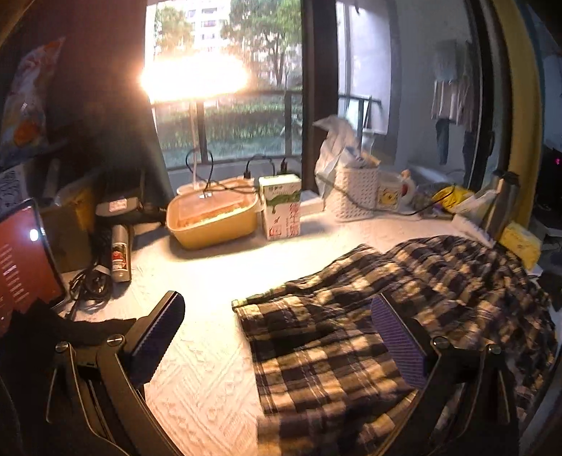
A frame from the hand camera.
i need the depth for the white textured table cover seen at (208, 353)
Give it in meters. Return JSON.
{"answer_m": 0.205}

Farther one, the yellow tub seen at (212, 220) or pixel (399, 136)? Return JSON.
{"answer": "pixel (399, 136)"}

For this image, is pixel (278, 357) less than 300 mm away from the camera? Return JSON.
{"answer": true}

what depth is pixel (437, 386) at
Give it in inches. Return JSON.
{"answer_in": 1.6}

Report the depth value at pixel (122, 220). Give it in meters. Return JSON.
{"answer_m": 0.312}

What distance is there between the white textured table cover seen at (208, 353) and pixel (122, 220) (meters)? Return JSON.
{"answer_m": 0.268}

